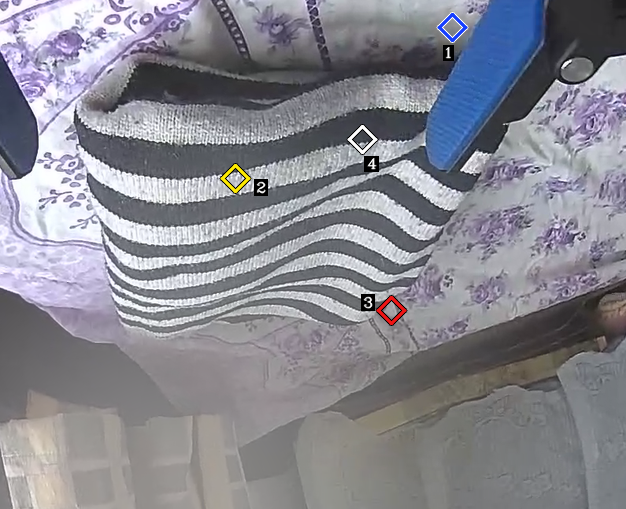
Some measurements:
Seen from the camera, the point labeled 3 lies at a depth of 48.7 centimeters.
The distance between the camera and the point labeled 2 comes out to 18.0 centimeters.
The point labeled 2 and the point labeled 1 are 12.7 centimeters apart.
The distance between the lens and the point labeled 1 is 20.5 centimeters.
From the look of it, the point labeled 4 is 19.6 centimeters from the camera.
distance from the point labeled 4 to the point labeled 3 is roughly 31.4 centimeters
